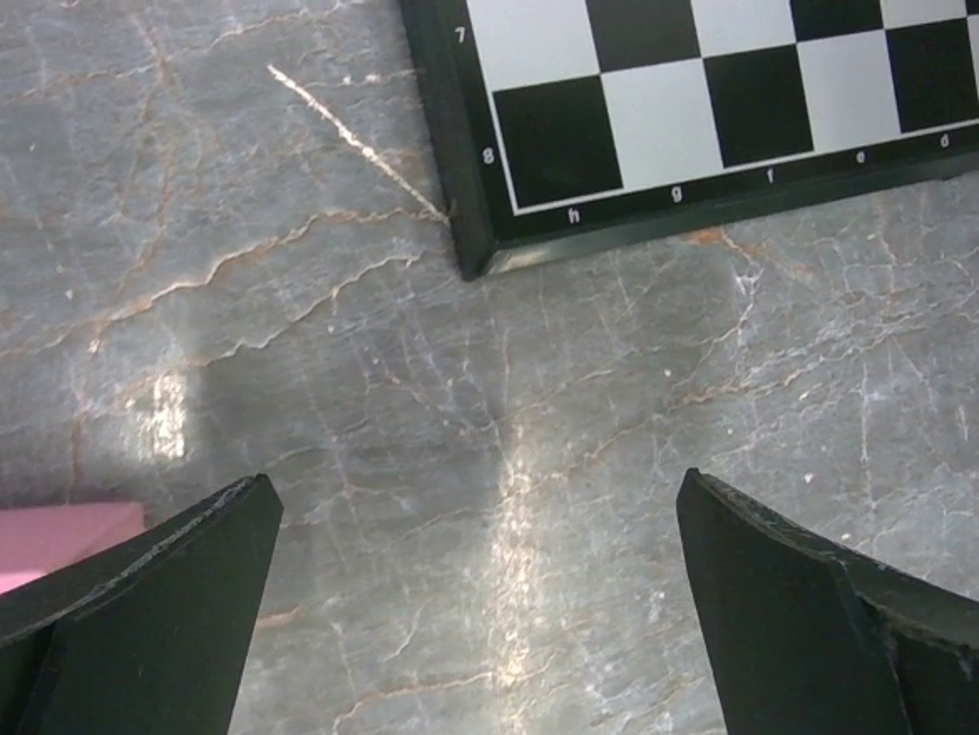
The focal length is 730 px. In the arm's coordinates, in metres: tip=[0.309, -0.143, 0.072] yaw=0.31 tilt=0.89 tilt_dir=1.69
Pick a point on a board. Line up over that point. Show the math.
Board: at (752, 92)
Where the gripper would land: (428, 465)
Error right in the image ≈ 0.090 m
Error up in the image ≈ 0.108 m
Image right, in the arm's axes = (cos(yaw), sin(yaw)) = (cos(0.31), sin(0.31)) = (0.952, 0.305)
Image up, in the arm's axes = (-sin(yaw), cos(yaw)) = (-0.305, 0.952)
Move = error right × image right + error up × image up = 0.090 × (0.952, 0.305) + 0.108 × (-0.305, 0.952) = (0.053, 0.130) m
New position = tip + move = (0.309, -0.143) + (0.053, 0.130) = (0.362, -0.013) m
Length of the move = √(0.053² + 0.130²) = 0.140 m
Lined up already (within 0.02 m)? 0.140 ≥ 0.02, so no
